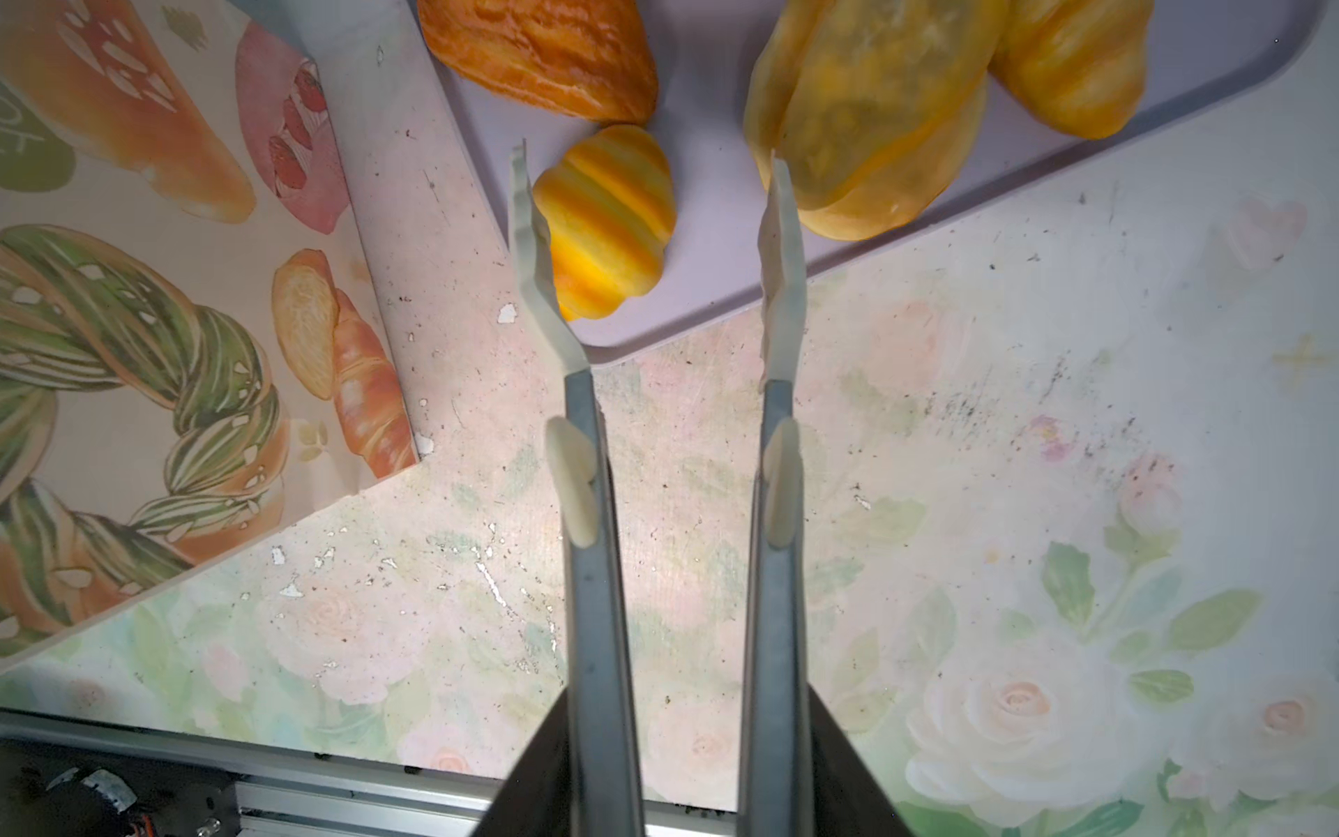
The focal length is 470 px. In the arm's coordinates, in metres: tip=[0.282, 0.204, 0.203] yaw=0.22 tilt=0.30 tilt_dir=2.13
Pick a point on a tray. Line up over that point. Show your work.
Tray: pixel (1220, 44)
Where the gripper would land: (708, 468)
Gap right in the picture ≈ 0.233 m
Gap up in the picture ≈ 0.194 m
Picture right, in the arm's axes = (cos(yaw), sin(yaw)) = (cos(0.22), sin(0.22)) = (0.976, 0.218)
Picture up, in the arm's axes = (-sin(yaw), cos(yaw)) = (-0.218, 0.976)
Move = gap right · picture right + gap up · picture up = 0.233 · (0.976, 0.218) + 0.194 · (-0.218, 0.976) = (0.185, 0.240) m
Goal = tip + move = (0.282, 0.204) + (0.185, 0.240) = (0.467, 0.444) m
Distance to move = √(0.185² + 0.240²) = 0.303 m
Lined up before the move (within 0.02 m)? 0.303 ≥ 0.02, so no
